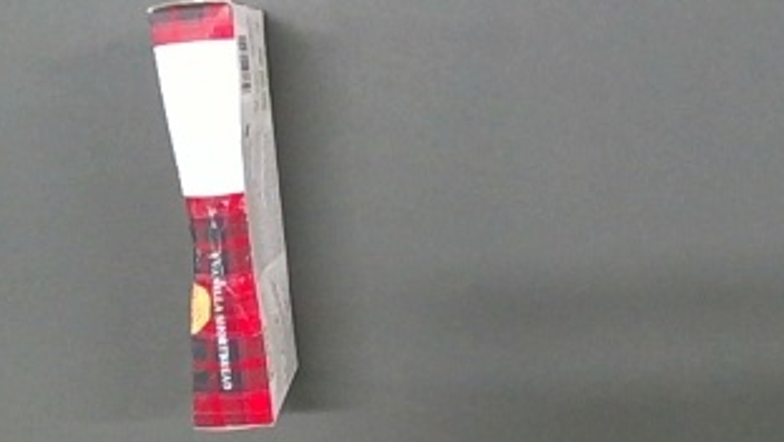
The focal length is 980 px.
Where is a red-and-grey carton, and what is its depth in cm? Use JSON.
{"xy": [229, 217], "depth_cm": 48.0}
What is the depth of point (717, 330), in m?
0.549
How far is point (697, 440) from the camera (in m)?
0.563
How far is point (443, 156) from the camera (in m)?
0.529
